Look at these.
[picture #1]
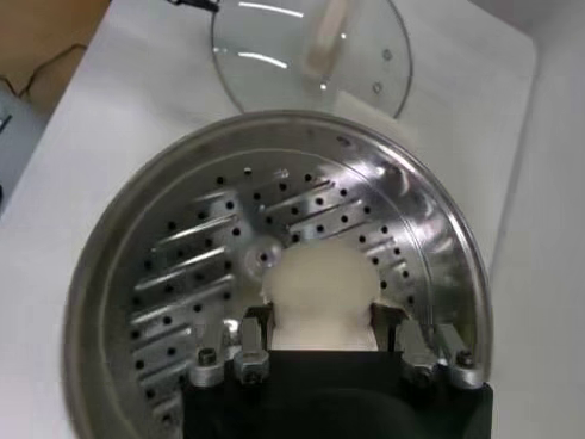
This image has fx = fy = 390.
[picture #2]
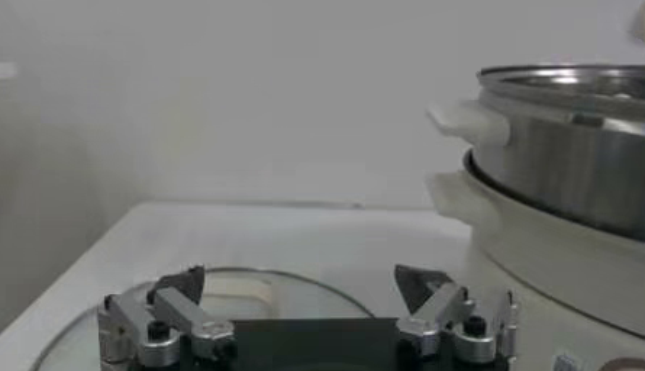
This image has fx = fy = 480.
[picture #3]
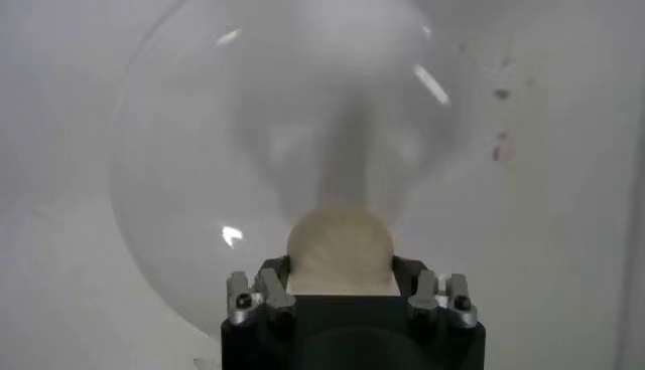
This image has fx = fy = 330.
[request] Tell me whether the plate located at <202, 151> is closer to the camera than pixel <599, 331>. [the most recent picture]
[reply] yes
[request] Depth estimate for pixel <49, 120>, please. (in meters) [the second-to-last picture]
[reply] 0.657
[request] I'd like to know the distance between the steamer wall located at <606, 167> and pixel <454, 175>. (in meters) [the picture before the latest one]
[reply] 0.135
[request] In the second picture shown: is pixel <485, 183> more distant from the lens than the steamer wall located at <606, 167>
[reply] yes
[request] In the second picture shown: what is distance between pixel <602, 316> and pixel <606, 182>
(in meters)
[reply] 0.081
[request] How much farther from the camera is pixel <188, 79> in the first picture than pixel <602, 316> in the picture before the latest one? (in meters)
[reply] 0.196
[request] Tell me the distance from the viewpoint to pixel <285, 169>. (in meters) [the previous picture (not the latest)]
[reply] 0.688
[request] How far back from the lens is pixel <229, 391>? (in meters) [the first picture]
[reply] 0.141
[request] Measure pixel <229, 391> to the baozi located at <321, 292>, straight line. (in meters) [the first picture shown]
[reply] 0.095
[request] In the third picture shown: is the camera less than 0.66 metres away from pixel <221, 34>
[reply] yes
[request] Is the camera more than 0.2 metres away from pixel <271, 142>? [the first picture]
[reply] yes
